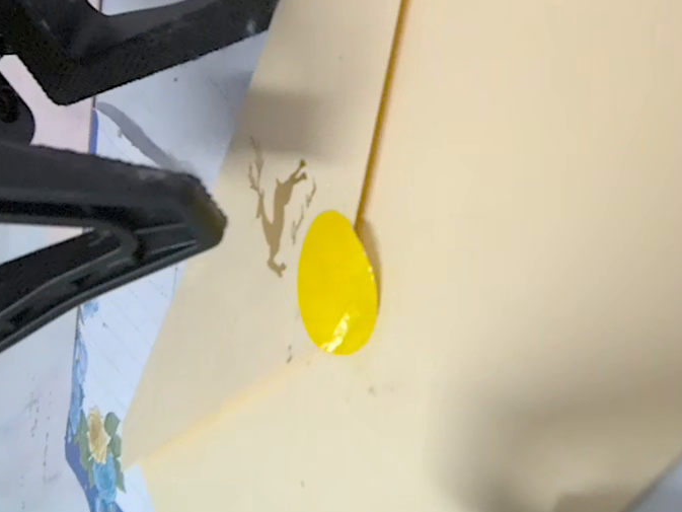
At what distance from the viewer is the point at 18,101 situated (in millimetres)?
176

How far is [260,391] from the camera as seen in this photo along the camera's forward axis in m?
0.162

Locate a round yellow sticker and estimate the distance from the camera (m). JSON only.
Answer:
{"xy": [339, 284], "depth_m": 0.132}

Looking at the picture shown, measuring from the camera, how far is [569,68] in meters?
0.085

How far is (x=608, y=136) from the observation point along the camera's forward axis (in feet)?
0.265

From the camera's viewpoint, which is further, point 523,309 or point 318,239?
point 318,239

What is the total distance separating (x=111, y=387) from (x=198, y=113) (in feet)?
0.353

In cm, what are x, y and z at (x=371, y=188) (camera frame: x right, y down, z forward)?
(0.6, -1.2, 12.3)

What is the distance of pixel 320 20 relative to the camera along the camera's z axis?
5.25 inches

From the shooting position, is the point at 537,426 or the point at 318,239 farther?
the point at 318,239

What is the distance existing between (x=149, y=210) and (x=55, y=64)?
3.28 inches

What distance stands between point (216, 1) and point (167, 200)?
2.34 inches

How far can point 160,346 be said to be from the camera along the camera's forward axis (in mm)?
212

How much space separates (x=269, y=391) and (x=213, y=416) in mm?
32

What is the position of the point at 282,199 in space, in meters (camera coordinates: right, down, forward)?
(-0.012, -0.012, 0.150)

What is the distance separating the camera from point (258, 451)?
0.538ft

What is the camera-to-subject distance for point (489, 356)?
102 millimetres
